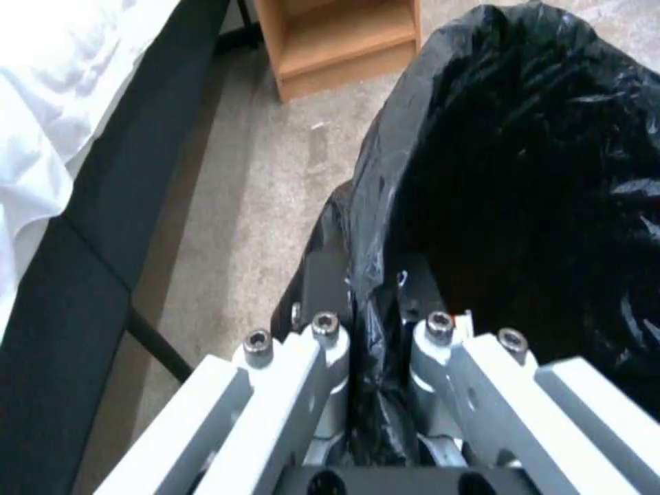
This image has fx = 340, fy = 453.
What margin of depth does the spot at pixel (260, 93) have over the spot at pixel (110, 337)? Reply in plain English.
The depth offset of the spot at pixel (260, 93) relative to the spot at pixel (110, 337) is 60.8 centimetres.
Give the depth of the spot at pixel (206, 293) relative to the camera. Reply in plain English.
The camera sees the spot at pixel (206, 293) at a depth of 67.1 centimetres.
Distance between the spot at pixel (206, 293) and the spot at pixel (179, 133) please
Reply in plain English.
The spot at pixel (206, 293) and the spot at pixel (179, 133) are 23.4 centimetres apart.
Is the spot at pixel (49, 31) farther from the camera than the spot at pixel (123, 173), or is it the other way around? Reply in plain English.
Of the spot at pixel (49, 31) and the spot at pixel (123, 173), the one farther from the camera is the spot at pixel (123, 173).
